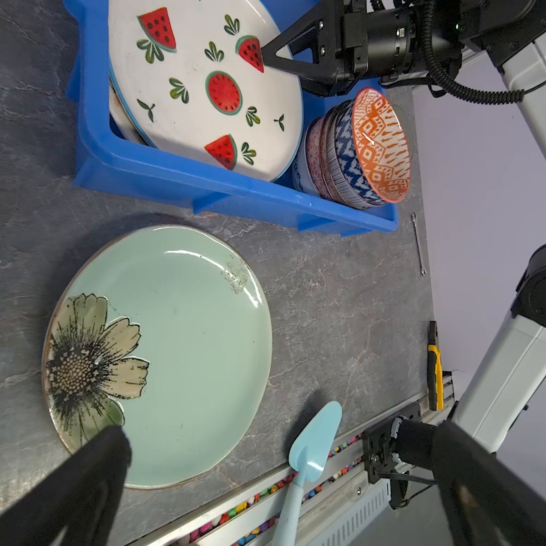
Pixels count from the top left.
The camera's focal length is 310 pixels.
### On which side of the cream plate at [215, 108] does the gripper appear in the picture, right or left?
right

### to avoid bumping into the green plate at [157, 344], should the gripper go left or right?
right

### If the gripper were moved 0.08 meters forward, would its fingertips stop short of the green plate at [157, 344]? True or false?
true

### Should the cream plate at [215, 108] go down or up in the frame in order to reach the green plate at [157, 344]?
down

